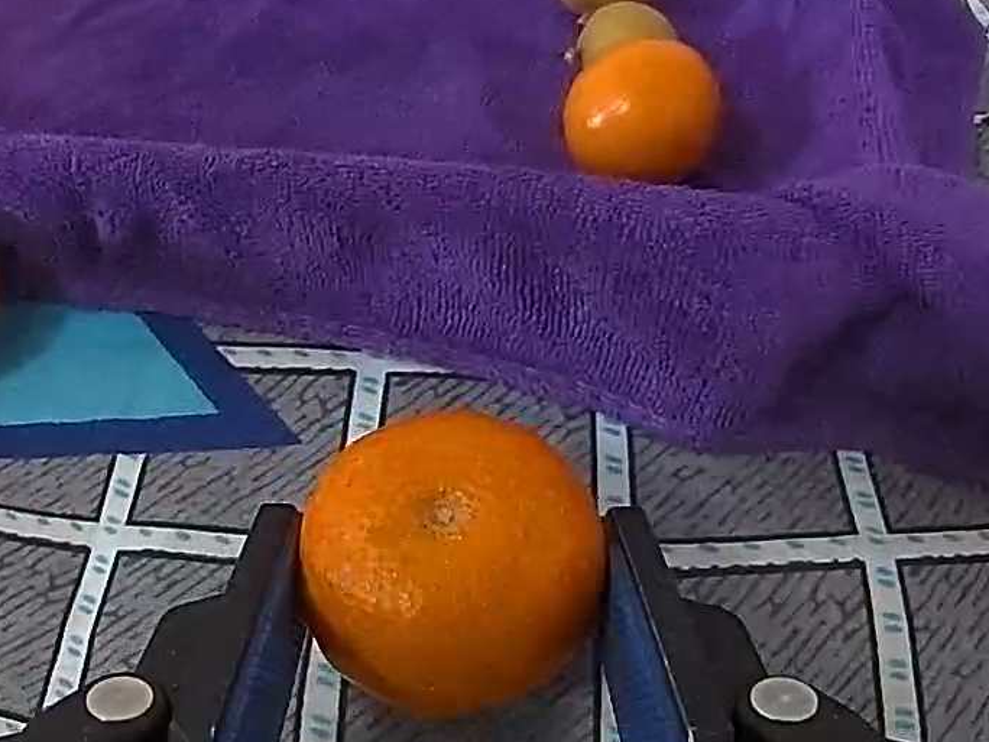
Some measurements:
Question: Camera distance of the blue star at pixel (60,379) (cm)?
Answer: 16.5cm

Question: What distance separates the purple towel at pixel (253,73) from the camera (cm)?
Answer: 22.4cm

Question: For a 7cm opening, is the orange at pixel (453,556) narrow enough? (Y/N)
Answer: Y

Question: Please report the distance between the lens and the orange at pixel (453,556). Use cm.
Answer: 10.1cm

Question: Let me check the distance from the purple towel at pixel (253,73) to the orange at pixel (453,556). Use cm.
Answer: 16.1cm

